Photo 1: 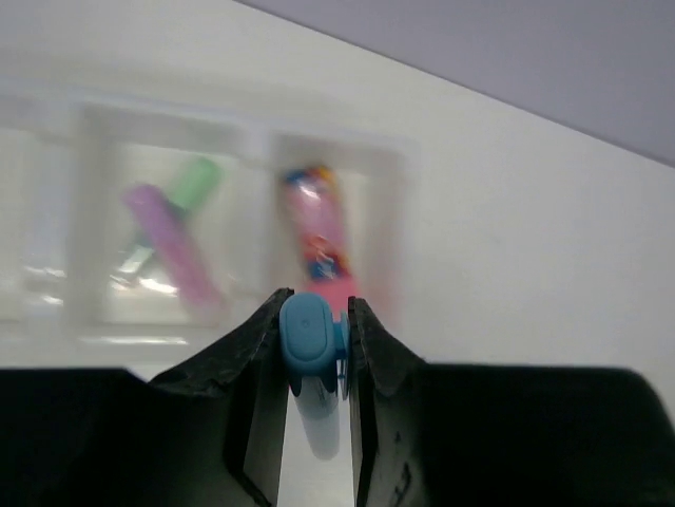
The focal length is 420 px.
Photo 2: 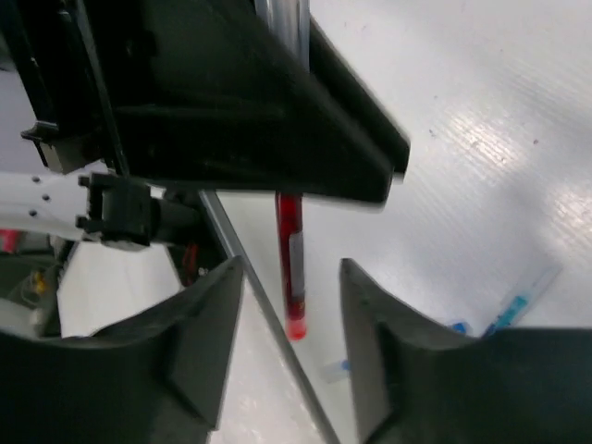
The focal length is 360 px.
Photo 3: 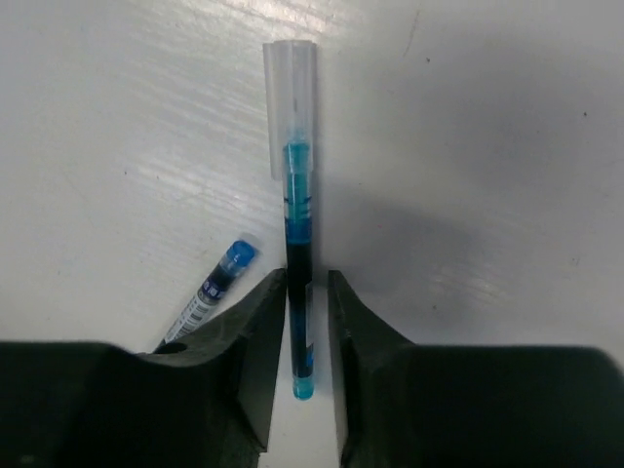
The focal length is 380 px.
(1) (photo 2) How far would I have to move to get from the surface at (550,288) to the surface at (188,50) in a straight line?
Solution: ~24.7 centimeters
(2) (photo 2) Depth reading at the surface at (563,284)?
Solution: ~22.5 centimeters
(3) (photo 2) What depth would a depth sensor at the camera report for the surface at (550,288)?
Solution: ~22.9 centimeters
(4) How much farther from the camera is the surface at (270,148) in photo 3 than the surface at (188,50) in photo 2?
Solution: 3.3 centimeters
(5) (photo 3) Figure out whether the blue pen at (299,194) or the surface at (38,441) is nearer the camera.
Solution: The surface at (38,441)
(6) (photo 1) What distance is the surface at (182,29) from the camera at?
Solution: ~34.5 centimeters
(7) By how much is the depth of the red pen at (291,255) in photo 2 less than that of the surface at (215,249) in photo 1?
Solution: 20.5 centimeters
